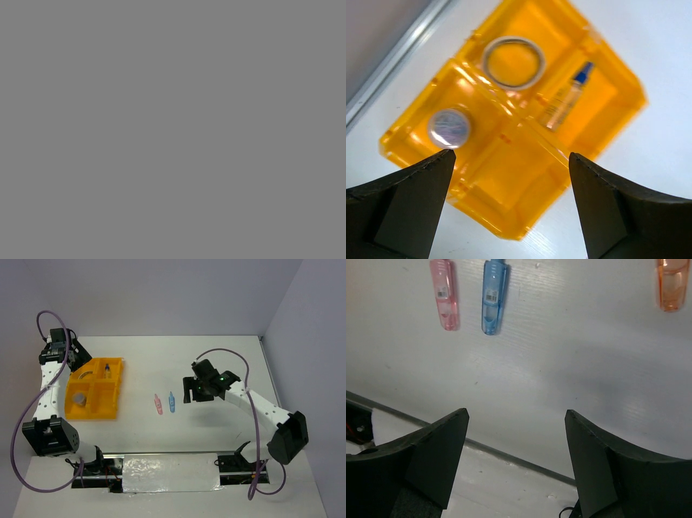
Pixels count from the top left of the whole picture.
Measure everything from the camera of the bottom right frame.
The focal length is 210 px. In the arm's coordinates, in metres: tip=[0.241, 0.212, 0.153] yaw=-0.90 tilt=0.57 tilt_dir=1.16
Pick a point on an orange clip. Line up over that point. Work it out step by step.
Orange clip: at (670, 283)
Going straight down, the gripper lands at: (551, 364)
Offset right in the picture: about 0.113 m
Offset up in the picture: about 0.091 m
Picture right, in the arm's axes = (cos(yaw), sin(yaw)) = (cos(-0.90), sin(-0.90)) = (0.622, -0.783)
Picture up, in the arm's axes = (-sin(yaw), cos(yaw)) = (0.783, 0.622)
Move = offset right * picture right + offset up * picture up = 0.113 * (0.622, -0.783) + 0.091 * (0.783, 0.622) = (0.142, -0.032) m
New position = tip + move = (0.241, 0.212) + (0.142, -0.032) = (0.383, 0.180) m
Length of the move = sqrt(0.142^2 + (-0.032)^2) = 0.146 m
Lined up before the move (within 0.02 m)? 0.146 >= 0.02, so no
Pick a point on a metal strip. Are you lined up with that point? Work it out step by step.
Metal strip: at (508, 456)
Going straight down, the gripper lands at: (551, 364)
Offset right in the picture: about -0.066 m
Offset up in the picture: about -0.165 m
Picture right, in the arm's axes = (cos(yaw), sin(yaw)) = (cos(-0.90), sin(-0.90)) = (0.622, -0.783)
Picture up, in the arm's axes = (-sin(yaw), cos(yaw)) = (0.783, 0.622)
Move = offset right * picture right + offset up * picture up = -0.066 * (0.622, -0.783) + (-0.165) * (0.783, 0.622) = (-0.170, -0.051) m
New position = tip + move = (0.241, 0.212) + (-0.170, -0.051) = (0.071, 0.161) m
Length of the move = sqrt((-0.170)^2 + (-0.051)^2) = 0.177 m
Lined up (within 0.02 m)? 0.177 >= 0.02, so no
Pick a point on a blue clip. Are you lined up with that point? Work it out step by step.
Blue clip: at (494, 296)
Going straight down, the gripper lands at: (551, 364)
Offset right in the picture: about -0.068 m
Offset up in the picture: about 0.081 m
Picture right, in the arm's axes = (cos(yaw), sin(yaw)) = (cos(-0.90), sin(-0.90)) = (0.622, -0.783)
Picture up, in the arm's axes = (-sin(yaw), cos(yaw)) = (0.783, 0.622)
Move = offset right * picture right + offset up * picture up = -0.068 * (0.622, -0.783) + 0.081 * (0.783, 0.622) = (0.021, 0.104) m
New position = tip + move = (0.241, 0.212) + (0.021, 0.104) = (0.262, 0.316) m
Length of the move = sqrt(0.021^2 + 0.104^2) = 0.106 m
Lined up (within 0.02 m)? 0.106 >= 0.02, so no
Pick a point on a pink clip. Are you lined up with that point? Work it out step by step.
Pink clip: at (444, 294)
Going straight down, the gripper lands at: (551, 364)
Offset right in the picture: about -0.136 m
Offset up in the picture: about 0.085 m
Picture right, in the arm's axes = (cos(yaw), sin(yaw)) = (cos(-0.90), sin(-0.90)) = (0.622, -0.783)
Picture up, in the arm's axes = (-sin(yaw), cos(yaw)) = (0.783, 0.622)
Move = offset right * picture right + offset up * picture up = -0.136 * (0.622, -0.783) + 0.085 * (0.783, 0.622) = (-0.018, 0.159) m
New position = tip + move = (0.241, 0.212) + (-0.018, 0.159) = (0.223, 0.371) m
Length of the move = sqrt((-0.018)^2 + 0.159^2) = 0.160 m
Lined up (within 0.02 m)? 0.160 >= 0.02, so no
